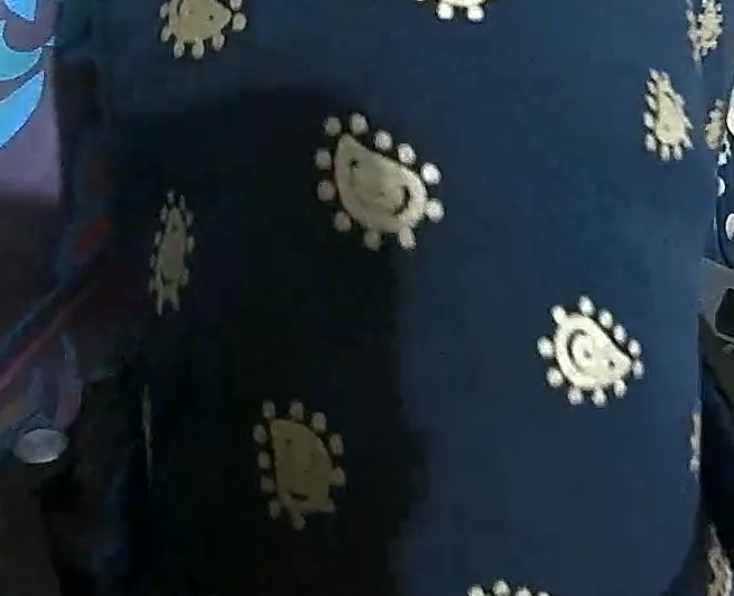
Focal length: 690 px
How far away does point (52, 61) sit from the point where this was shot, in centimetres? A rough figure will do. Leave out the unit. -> 10
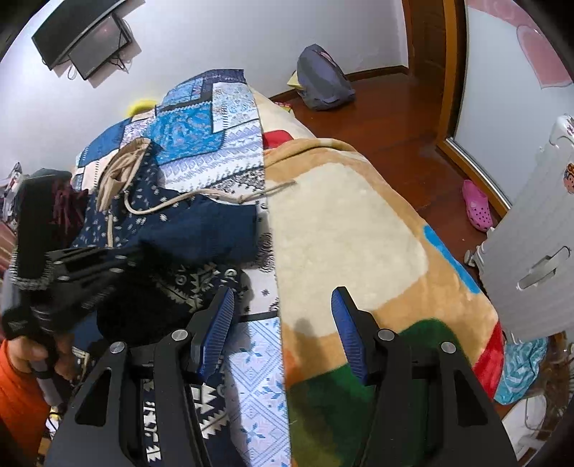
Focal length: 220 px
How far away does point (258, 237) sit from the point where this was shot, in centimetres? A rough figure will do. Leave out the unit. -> 25
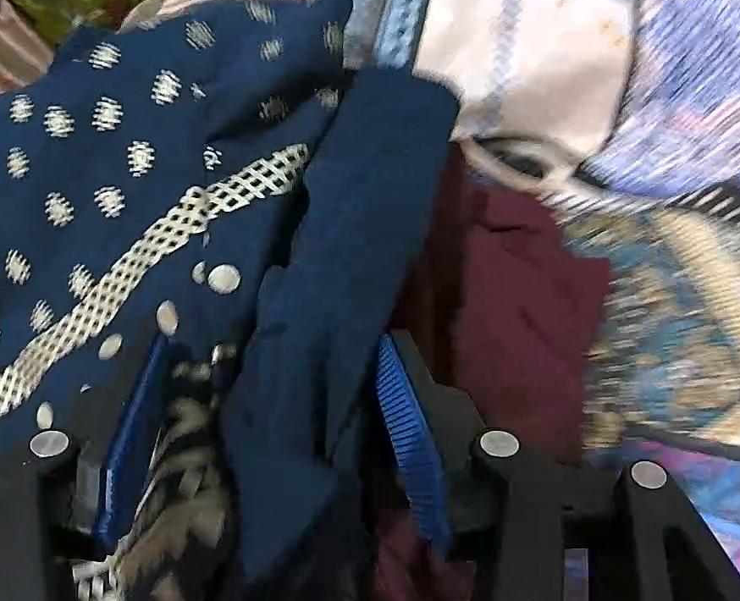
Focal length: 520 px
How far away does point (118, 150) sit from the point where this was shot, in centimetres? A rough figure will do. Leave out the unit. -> 18
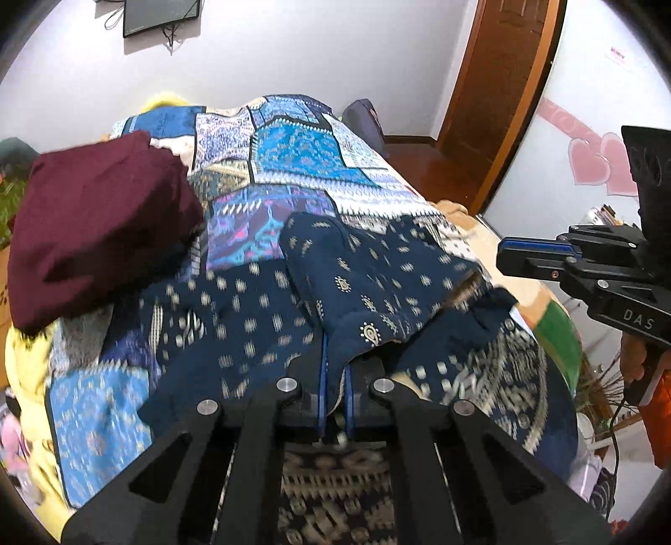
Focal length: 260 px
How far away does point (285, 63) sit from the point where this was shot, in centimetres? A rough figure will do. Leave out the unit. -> 109
